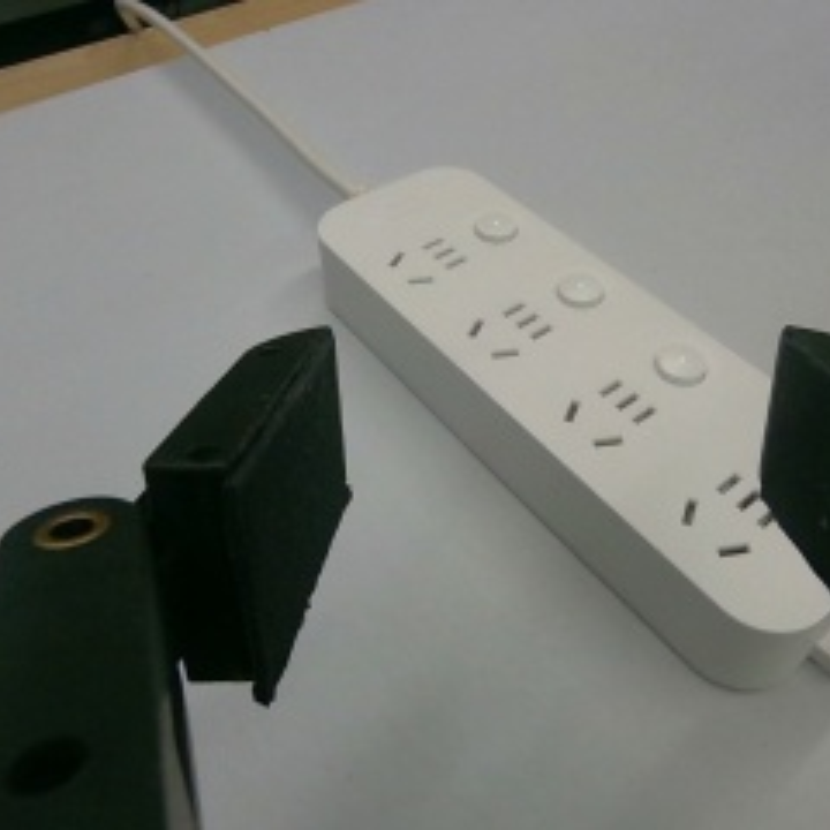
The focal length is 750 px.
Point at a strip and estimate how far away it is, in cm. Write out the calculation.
Location: (586, 399)
Edge pixels: (534, 511), (708, 333)
Span in the image = √((708 − 534)² + (511 − 333)²) = 249 px
Real span ≈ 7.5 cm
Distance = focal length × real span / span in the image = 750 × 7.5 / 249 = 22.6 cm
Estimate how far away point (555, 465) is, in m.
0.198
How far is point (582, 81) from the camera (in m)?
0.407
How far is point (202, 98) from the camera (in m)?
0.381
